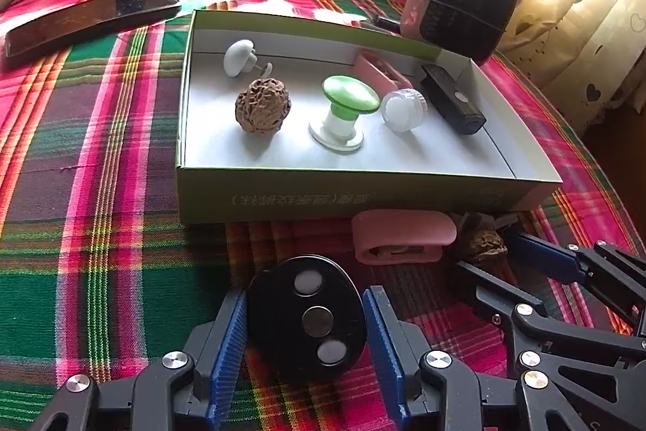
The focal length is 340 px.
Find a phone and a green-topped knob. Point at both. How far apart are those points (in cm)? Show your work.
Phone: at (127, 10), depth ≈ 21.8 cm
Green-topped knob: at (351, 99), depth ≈ 16.7 cm
Offset across the image ≈ 20.6 cm
Depth offset = 21.8 − 16.7 = 5.1 cm
Distance = √(offset across the image² + depth offset²) = √(20.6² + 5.1²) = 21.2 cm
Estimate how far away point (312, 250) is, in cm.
14.9
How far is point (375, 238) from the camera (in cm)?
13.6
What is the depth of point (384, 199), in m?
0.150
